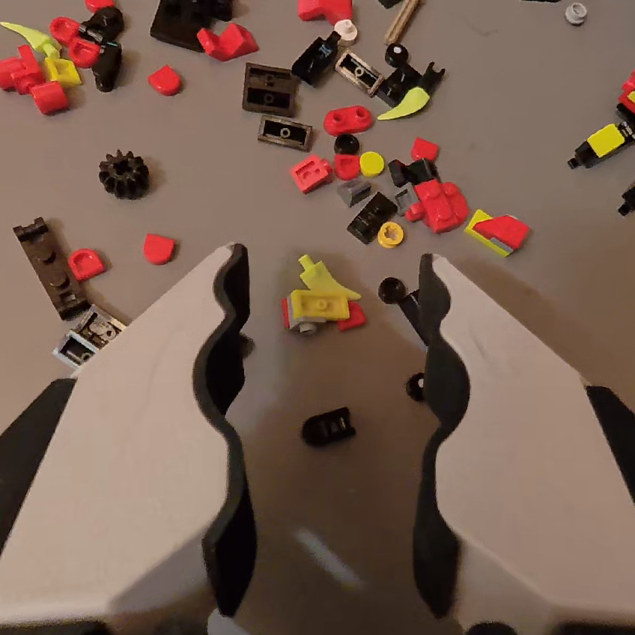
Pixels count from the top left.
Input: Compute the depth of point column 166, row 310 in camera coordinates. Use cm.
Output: 11.2 centimeters
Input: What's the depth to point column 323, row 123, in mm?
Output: 195 millimeters
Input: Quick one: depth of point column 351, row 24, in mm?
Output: 202 millimeters
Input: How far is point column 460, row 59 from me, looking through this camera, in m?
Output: 0.213 meters
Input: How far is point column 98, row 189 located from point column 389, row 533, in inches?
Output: 5.0 inches
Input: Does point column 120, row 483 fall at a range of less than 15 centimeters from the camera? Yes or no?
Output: Yes
